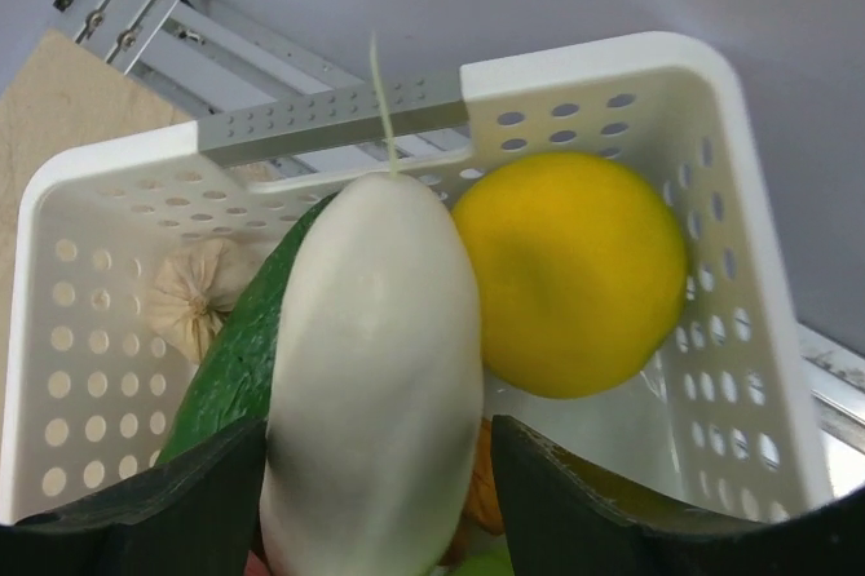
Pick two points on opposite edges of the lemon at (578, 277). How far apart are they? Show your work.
Physical size ≈ 7.0 cm
Endpoints: (552, 152), (602, 390)
Size in the image = sqrt((602 - 552)^2 + (390 - 152)^2) = 243 px
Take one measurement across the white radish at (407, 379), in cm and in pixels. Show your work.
Physical size ≈ 5.1 cm
Endpoints: (274, 367), (482, 386)
Size in the image = sqrt((482 - 274)^2 + (386 - 367)^2) = 209 px
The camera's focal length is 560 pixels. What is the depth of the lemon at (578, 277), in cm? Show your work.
Depth = focal length * physical size / size in the image = 560 * 7.0 / 243 = 16.1 cm
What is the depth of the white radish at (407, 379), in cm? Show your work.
Depth = focal length * physical size / size in the image = 560 * 5.1 / 209 = 13.7 cm
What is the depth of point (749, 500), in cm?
14.2
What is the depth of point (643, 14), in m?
0.143
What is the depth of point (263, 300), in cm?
17.9
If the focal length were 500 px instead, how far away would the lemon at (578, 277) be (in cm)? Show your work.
Depth = focal length * physical size / size in the image = 500 * 7.0 / 243 = 14.4 cm
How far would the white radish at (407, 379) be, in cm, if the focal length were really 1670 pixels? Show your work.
Depth = focal length * physical size / size in the image = 1670 * 5.1 / 209 = 40.8 cm
